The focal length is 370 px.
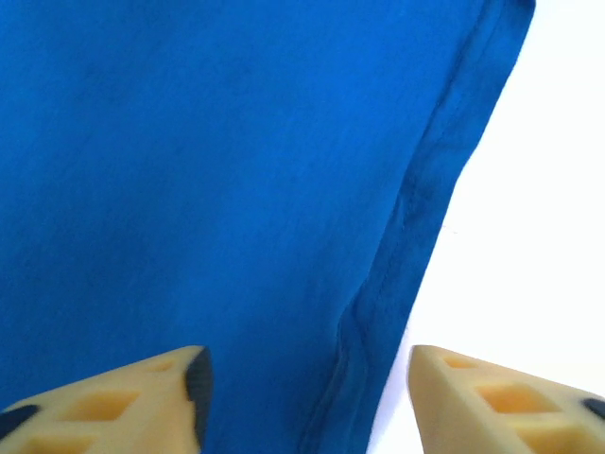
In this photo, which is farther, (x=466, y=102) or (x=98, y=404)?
(x=466, y=102)

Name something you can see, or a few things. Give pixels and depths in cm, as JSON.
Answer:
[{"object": "shirt", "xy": [208, 170], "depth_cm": 13.1}]

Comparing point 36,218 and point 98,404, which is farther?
point 36,218

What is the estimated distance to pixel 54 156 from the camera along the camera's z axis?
0.13m

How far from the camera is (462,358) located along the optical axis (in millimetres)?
80

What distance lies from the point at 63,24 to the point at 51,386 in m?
0.13

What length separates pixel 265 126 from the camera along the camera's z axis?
13.2 centimetres

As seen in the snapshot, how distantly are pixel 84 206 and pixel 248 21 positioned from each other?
0.09 metres

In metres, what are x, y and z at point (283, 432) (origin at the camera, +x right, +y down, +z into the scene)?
(-0.007, 0.067, 0.120)

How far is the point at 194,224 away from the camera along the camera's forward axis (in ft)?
0.42

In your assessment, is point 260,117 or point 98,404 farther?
point 260,117

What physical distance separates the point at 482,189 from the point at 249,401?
4.17 inches

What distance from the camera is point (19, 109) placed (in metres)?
0.14

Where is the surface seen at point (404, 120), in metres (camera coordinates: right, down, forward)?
(0.035, -0.037, 0.130)

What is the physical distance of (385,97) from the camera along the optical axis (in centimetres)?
13.1

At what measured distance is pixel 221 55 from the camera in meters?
0.14

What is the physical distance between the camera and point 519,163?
0.13m

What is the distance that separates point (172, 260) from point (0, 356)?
0.07 m
